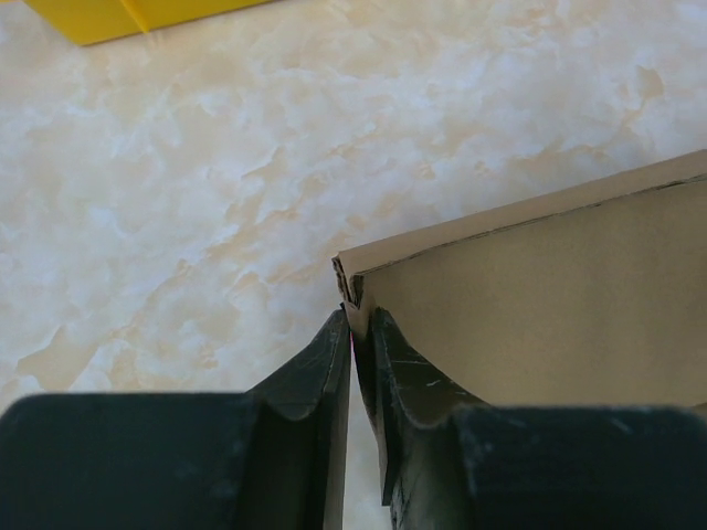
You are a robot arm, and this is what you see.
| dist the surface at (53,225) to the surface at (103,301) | 0.053 m. |
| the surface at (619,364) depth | 0.197 m. |
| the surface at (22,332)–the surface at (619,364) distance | 0.297 m. |
